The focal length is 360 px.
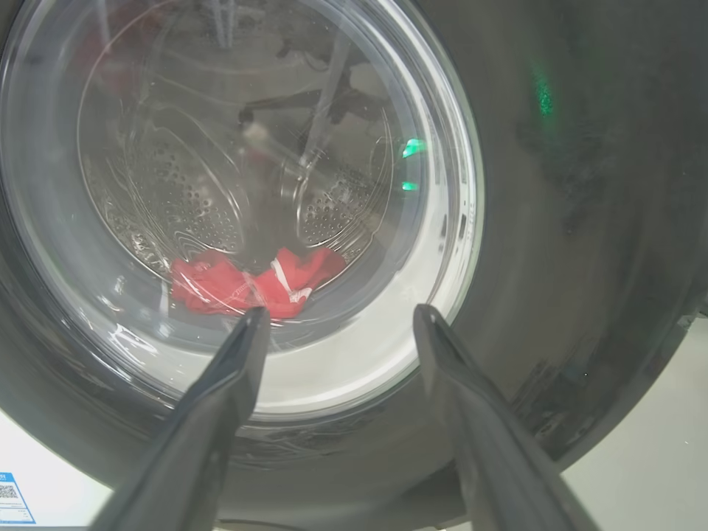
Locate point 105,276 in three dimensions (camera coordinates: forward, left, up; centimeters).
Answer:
(29.4, 21.2, -1.0)

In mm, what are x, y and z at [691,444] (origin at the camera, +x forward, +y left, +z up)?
(753, -722, -383)

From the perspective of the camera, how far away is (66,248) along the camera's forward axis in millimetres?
269

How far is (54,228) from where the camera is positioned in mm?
261

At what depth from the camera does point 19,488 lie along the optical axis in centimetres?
35.6

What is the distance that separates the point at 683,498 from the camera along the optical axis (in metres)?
0.632

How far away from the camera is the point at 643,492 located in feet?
2.079

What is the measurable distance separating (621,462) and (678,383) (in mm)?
392

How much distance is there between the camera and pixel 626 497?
0.618 metres

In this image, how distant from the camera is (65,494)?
1.212 ft

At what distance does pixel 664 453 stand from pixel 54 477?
103.9 cm

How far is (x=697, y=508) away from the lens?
2.017 feet

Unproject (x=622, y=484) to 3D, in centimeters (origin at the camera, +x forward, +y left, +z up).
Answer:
(64.4, -48.6, -39.7)

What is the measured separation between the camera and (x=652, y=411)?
2.715ft
